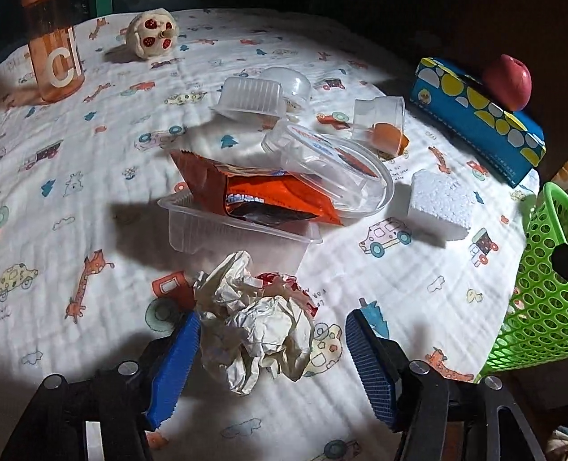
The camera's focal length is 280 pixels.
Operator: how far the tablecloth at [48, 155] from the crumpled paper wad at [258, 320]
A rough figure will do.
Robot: About 276 mm.
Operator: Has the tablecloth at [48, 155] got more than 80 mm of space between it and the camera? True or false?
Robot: True.
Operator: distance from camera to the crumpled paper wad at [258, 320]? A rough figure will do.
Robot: About 105 mm.
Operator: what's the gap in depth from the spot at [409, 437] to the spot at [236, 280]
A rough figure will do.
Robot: About 76 mm.
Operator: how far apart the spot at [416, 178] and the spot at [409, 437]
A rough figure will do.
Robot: About 221 mm.
